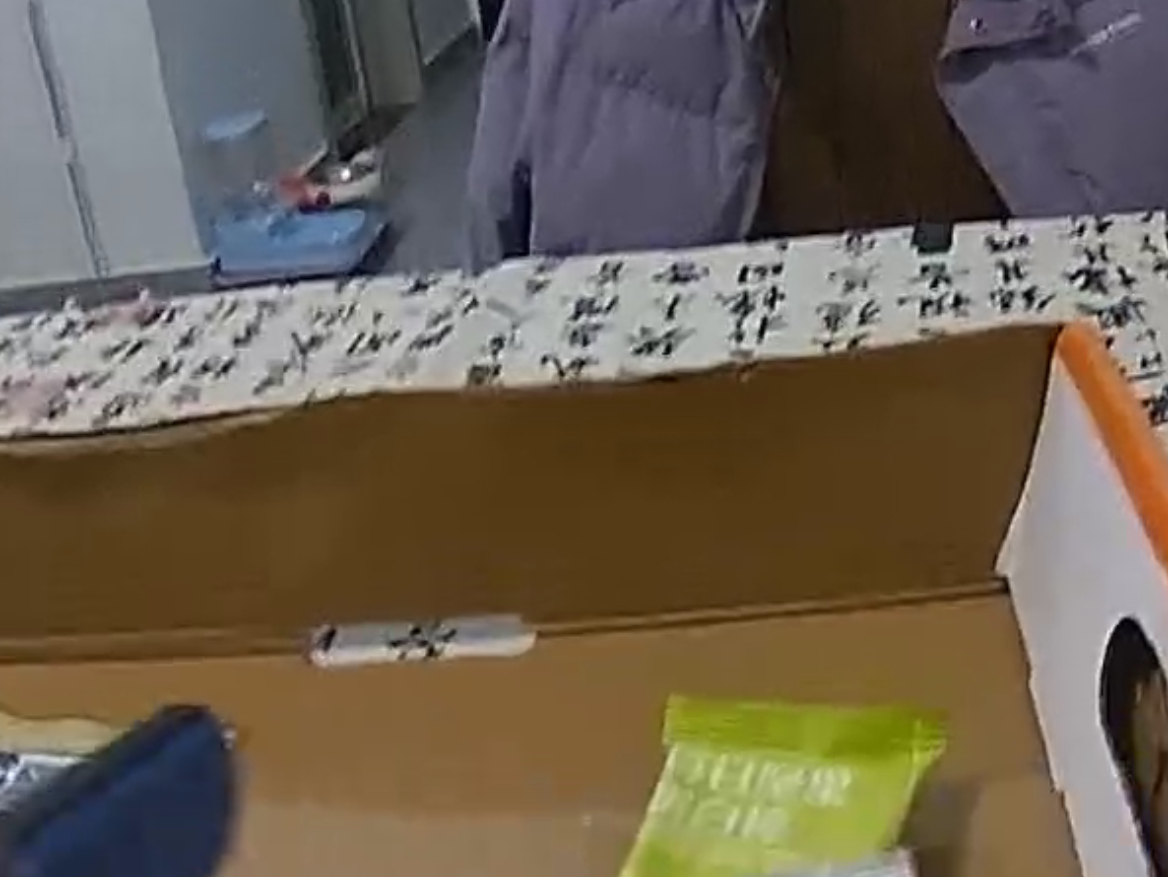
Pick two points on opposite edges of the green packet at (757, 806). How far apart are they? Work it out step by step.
Actual size ≈ 4.8 cm
Edge pixels: (649, 801), (911, 814)
Size in pixels = √((911 − 649)² + (814 − 801)²) = 262 px
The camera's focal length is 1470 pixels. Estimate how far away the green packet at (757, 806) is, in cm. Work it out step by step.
Depth = focal length × actual size / size in pixels = 1470 × 4.8 / 262 = 26.9 cm
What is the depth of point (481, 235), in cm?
120.8
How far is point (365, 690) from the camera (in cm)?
34.4
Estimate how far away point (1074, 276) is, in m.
0.529
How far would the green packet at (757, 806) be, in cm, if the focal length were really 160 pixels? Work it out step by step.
Depth = focal length × actual size / size in pixels = 160 × 4.8 / 262 = 2.9 cm
